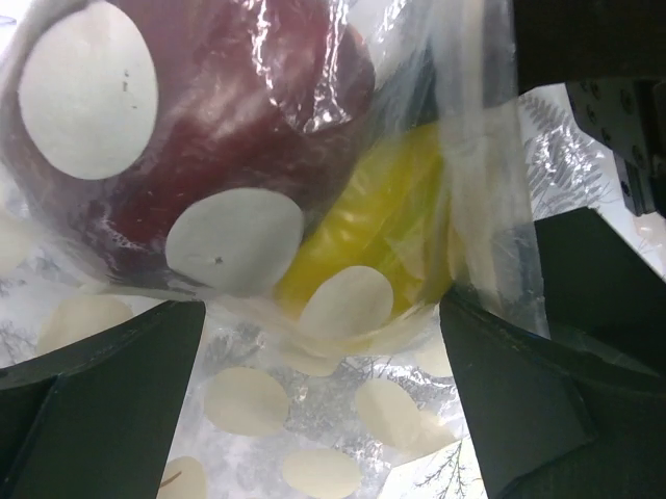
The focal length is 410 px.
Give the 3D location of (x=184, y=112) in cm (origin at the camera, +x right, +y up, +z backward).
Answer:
(-3.0, 3.0, -8.6)

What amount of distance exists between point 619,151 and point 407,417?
14.9cm

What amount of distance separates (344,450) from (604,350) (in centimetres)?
13.7

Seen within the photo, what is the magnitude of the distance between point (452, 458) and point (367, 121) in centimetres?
20.2

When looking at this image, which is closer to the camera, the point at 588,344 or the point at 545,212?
the point at 588,344

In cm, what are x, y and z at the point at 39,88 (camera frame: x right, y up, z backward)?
(-6.0, 3.5, -8.5)

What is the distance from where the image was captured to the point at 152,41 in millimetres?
85

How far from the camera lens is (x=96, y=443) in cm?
8.2

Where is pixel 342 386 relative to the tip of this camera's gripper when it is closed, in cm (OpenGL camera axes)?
(1.0, -4.3, -3.9)

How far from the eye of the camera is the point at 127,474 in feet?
0.31

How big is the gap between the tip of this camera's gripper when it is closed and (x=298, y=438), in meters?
0.08

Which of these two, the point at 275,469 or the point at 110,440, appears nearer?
the point at 110,440

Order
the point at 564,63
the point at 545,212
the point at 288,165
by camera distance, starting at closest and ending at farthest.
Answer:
1. the point at 564,63
2. the point at 288,165
3. the point at 545,212

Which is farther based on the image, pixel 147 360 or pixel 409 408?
pixel 409 408

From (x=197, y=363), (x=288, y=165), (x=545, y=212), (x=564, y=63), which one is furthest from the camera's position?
(x=545, y=212)

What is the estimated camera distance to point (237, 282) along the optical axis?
10.5 centimetres

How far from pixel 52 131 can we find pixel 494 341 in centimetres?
11.4

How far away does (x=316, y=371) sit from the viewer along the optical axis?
0.18 m

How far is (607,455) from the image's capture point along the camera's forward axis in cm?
6.4

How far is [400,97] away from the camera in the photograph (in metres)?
0.10

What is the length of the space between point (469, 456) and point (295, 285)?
7.08 inches

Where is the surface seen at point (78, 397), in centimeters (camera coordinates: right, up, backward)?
(-4.6, -2.7, -7.5)

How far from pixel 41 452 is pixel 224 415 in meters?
0.12

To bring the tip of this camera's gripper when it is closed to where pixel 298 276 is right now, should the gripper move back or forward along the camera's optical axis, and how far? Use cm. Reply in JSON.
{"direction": "back", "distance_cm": 3.8}

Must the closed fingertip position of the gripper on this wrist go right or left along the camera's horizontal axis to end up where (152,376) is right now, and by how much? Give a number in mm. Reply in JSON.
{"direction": "left", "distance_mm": 45}

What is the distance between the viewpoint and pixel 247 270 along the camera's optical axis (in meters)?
0.10

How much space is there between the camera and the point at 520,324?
0.12m
